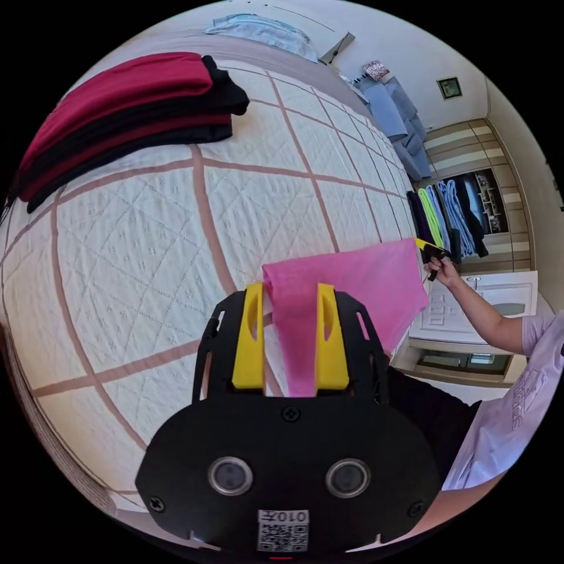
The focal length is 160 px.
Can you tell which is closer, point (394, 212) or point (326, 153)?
point (326, 153)

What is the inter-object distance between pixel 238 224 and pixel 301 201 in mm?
106

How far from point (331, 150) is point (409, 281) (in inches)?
16.37

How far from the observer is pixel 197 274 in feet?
0.485

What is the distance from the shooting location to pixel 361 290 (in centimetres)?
27.9

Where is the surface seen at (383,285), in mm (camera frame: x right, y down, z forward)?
(215, -5, 324)

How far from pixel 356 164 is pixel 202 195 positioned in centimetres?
40.5

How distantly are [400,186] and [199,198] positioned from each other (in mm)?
839

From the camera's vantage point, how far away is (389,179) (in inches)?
18.94

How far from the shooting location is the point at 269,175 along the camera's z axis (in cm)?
19.5

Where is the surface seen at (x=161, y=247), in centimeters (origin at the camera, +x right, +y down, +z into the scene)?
(-11.8, -3.9, 12.9)

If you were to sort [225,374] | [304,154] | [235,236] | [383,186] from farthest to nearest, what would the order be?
[383,186], [304,154], [235,236], [225,374]

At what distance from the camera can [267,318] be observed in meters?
0.181

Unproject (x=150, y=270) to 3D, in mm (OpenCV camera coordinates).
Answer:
(-126, -16, 124)

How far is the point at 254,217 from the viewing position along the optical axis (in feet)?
0.596

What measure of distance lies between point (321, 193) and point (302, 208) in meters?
0.061

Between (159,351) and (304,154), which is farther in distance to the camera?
(304,154)

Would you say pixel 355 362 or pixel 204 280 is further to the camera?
pixel 204 280

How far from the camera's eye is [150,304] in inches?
4.82

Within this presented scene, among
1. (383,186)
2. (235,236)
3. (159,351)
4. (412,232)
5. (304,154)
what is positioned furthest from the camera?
(412,232)

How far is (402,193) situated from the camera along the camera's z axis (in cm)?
56.2

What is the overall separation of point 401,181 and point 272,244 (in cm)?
86.5

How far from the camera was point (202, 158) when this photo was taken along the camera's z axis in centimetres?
14.4
